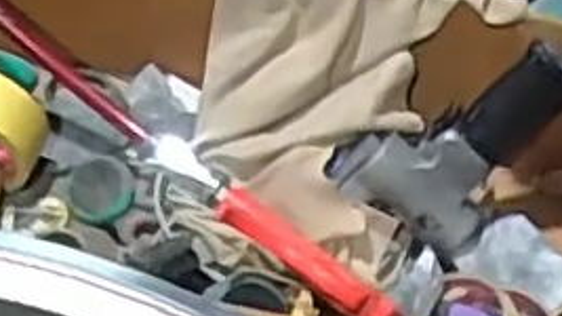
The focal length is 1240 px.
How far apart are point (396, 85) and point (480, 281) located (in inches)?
5.40

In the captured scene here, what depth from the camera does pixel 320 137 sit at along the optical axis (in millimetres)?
797

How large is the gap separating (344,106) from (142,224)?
15.7 cm

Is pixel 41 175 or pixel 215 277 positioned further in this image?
pixel 41 175

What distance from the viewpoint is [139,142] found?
82.9 cm

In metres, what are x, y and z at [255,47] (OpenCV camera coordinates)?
(-0.017, -0.074, 0.830)

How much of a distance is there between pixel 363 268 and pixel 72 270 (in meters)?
0.41

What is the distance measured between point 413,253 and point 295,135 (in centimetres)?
11.0

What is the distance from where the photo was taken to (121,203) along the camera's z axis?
818 millimetres

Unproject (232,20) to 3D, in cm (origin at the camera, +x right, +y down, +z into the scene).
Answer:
(-3.3, -9.3, 83.1)

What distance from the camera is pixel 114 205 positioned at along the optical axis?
814mm

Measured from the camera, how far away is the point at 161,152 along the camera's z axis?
32.13 inches

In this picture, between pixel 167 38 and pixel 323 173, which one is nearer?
pixel 323 173

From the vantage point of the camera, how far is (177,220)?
0.81 meters

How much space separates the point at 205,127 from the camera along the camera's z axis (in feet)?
2.77

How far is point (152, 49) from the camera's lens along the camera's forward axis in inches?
35.71

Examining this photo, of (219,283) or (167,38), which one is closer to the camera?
(219,283)

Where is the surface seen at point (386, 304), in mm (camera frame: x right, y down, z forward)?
(63, 87, 739)

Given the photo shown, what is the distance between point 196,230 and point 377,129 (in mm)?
133

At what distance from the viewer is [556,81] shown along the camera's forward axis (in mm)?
738

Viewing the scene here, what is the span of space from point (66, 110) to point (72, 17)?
68 mm
